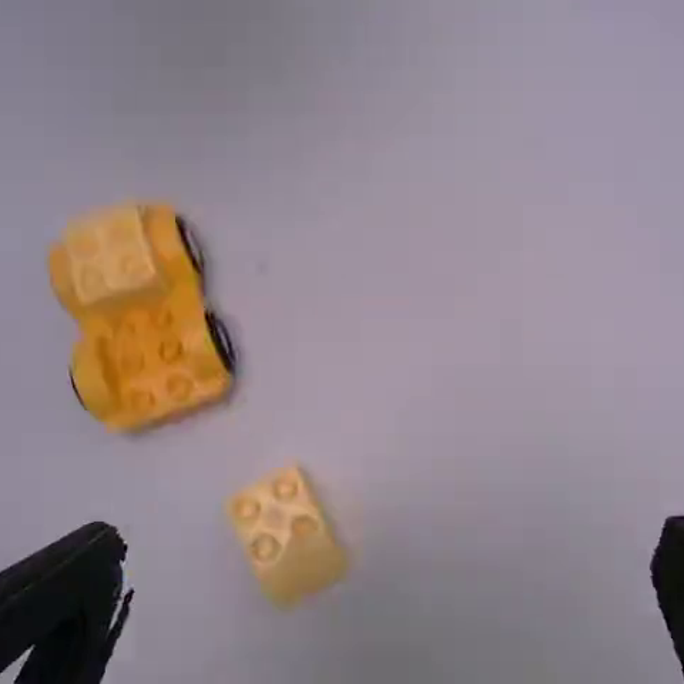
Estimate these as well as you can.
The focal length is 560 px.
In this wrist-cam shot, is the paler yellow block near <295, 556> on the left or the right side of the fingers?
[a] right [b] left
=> [b] left
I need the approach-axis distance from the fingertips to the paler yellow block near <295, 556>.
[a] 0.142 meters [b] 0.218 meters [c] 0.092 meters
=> [c] 0.092 meters
